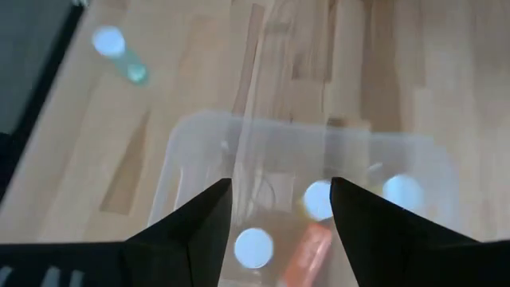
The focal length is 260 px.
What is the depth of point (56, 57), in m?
0.30
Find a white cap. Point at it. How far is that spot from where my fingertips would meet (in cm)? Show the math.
Where the fingertips would meet: pixel (285, 187), depth ≈ 10.9 cm
White cap: pixel (253, 241), depth ≈ 17.7 cm
Forward = object depth − fingertip depth = 17.7 − 10.9 = 6.8 cm
Right of the fingertips ≈ -1.5 cm
Down from the fingertips ≈ 4.9 cm
Straight-line distance = √(forward² + right² + down²) = √(6.8² + (-1.5)² + 4.9²) = 8.5 cm
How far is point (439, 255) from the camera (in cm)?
5.0
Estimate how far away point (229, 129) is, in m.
0.27
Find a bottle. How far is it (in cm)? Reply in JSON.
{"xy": [108, 42], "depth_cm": 23.5}
